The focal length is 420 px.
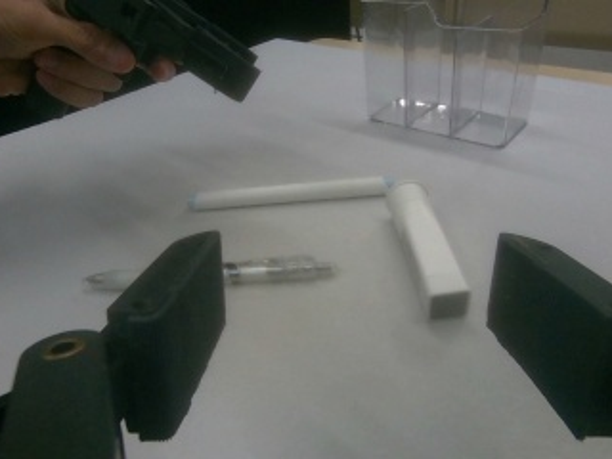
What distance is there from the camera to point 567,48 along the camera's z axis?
1.469 m

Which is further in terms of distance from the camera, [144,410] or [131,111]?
[131,111]

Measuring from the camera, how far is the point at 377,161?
32.6cm

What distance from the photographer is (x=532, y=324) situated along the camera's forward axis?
3.22 inches

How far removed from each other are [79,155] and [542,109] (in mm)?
433

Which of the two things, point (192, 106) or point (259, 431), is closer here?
point (259, 431)

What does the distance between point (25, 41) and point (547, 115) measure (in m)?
0.384

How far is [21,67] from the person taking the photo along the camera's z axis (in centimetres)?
26.6

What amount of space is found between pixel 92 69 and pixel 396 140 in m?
0.229

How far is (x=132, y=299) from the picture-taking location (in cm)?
7.0

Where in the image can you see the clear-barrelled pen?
(240,274)

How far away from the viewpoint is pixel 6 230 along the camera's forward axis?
0.320m

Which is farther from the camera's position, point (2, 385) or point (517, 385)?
point (2, 385)

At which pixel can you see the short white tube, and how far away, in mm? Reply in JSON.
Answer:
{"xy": [431, 251], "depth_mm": 206}

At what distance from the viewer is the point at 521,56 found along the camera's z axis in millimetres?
273

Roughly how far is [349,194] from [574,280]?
21.7 cm

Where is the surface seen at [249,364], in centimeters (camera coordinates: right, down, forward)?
(-2.6, 6.3, 19.6)

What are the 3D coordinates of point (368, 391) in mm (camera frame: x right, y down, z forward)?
(27, 69, 176)

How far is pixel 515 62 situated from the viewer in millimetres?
273
